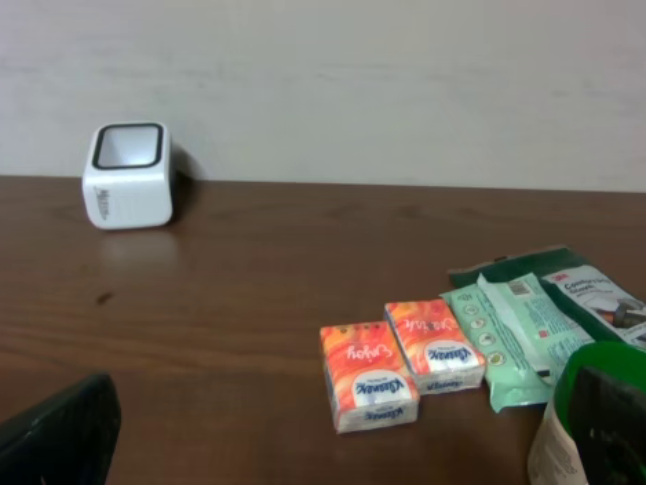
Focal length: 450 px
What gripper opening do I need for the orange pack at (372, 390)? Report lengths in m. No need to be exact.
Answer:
approximately 0.05 m
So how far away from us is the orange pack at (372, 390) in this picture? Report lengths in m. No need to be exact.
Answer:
approximately 0.28 m
